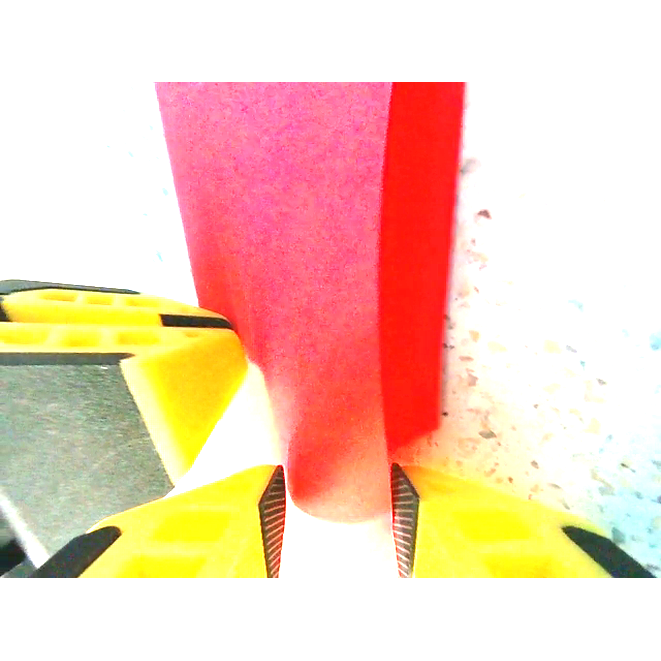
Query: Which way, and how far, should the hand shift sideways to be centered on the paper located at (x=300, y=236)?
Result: left 0.009 m
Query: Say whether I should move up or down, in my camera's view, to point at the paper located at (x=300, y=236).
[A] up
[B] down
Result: [A]
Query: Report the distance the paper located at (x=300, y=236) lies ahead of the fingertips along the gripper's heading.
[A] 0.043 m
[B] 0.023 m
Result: [B]
